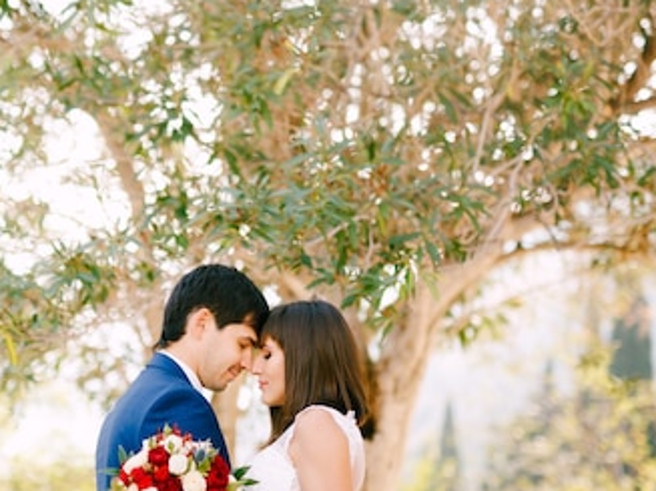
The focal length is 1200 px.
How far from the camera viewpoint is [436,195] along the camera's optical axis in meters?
4.74

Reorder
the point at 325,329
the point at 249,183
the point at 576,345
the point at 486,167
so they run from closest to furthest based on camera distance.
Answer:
the point at 325,329 → the point at 249,183 → the point at 486,167 → the point at 576,345

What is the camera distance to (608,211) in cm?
581

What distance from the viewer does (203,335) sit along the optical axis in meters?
3.31

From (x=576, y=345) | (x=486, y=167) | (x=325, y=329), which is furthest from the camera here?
(x=576, y=345)

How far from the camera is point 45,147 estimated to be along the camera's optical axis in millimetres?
6117

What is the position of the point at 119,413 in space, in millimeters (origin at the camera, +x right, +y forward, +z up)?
(-560, 3200, -453)

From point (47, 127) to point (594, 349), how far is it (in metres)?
4.31

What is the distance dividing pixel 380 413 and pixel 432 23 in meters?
2.11

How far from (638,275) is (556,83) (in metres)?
4.56

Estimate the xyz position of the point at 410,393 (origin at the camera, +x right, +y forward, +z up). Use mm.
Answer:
(441, 6476, -798)

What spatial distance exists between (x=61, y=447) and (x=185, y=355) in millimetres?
7571

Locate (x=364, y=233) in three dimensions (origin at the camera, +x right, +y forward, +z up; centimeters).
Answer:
(14, 462, 5)

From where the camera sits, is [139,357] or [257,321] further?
[139,357]

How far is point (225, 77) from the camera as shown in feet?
17.5

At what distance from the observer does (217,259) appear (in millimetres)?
5307

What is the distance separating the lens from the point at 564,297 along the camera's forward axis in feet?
31.3

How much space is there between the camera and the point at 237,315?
3.36 metres

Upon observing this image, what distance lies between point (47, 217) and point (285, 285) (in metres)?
1.22

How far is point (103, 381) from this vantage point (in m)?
6.65

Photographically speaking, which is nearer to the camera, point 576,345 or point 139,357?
point 139,357

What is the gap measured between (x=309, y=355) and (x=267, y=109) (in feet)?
5.75

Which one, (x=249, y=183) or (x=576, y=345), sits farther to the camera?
(x=576, y=345)
